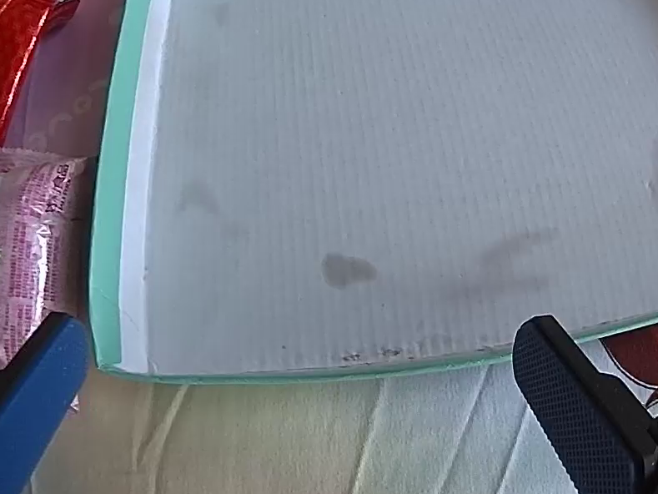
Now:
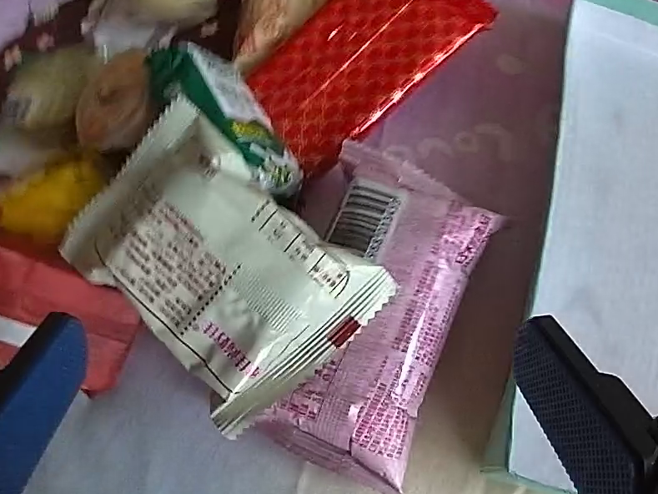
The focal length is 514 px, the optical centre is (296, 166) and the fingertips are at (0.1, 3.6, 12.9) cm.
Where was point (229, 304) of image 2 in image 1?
out of view
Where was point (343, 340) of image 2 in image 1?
out of view
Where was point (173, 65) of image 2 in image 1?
out of view
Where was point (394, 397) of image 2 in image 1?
[24, 332]
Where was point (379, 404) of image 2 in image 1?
[15, 341]
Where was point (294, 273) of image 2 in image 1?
out of view
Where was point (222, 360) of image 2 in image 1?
out of view
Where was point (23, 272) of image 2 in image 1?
out of view
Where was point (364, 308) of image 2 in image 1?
out of view
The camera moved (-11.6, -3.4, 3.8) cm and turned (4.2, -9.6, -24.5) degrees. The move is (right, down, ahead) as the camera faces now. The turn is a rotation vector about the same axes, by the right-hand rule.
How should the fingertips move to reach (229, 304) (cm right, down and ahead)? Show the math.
Same point in image 1: out of view, so can't triangulate
Depth by eye ≈ 13.4 cm
Right of the camera = (x − centre x) × depth / focal length = (229 − 296) × 13.4 / 514 = -1.7 cm
Down from the camera = (y − centre y) × depth / focal length = (304 − 166) × 13.4 / 514 = 3.6 cm
Offset = (right, down, depth) − fingertips = (-1.7, 3.6, 13.4) − (0.1, 3.6, 12.9) = (-1.8, 0.0, 0.5) cm
Between the fingers? yes
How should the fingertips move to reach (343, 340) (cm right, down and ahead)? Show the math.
Same point in image 1: out of view, so can't triangulate
Depth by eye ≈ 13.8 cm
Right of the camera ≈ 1.3 cm
Down from the camera ≈ 4.9 cm
Offset = (right, down, depth) − fingertips = (1.3, 4.9, 13.8) − (0.1, 3.6, 12.9) = (1.2, 1.3, 0.9) cm
Between the fingers? maybe
